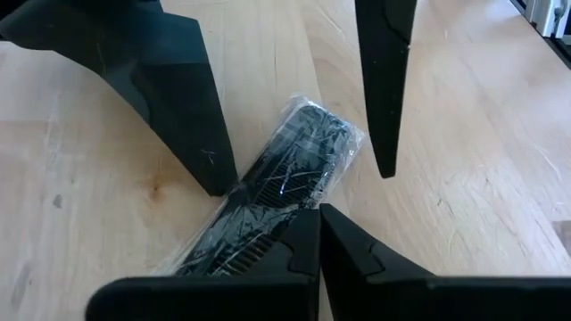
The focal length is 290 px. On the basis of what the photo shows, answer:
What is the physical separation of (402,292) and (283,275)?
25 millimetres

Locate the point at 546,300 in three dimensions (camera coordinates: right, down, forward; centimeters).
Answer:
(3.2, 1.7, 3.6)

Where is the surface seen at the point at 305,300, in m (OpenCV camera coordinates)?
(0.002, 0.017, 0.037)

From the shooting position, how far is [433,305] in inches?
1.43

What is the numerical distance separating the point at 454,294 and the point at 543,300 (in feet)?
0.037

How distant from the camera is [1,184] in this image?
0.114 m

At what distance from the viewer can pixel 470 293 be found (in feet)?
0.116

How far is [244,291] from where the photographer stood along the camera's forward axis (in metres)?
0.036

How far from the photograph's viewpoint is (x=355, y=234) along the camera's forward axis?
0.079m

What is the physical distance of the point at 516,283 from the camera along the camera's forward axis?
0.116 ft

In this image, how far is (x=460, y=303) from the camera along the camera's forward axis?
3.6cm

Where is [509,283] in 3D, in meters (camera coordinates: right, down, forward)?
(0.028, 0.015, 0.035)

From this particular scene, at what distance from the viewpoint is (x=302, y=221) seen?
0.089m

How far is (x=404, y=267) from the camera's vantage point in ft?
0.203
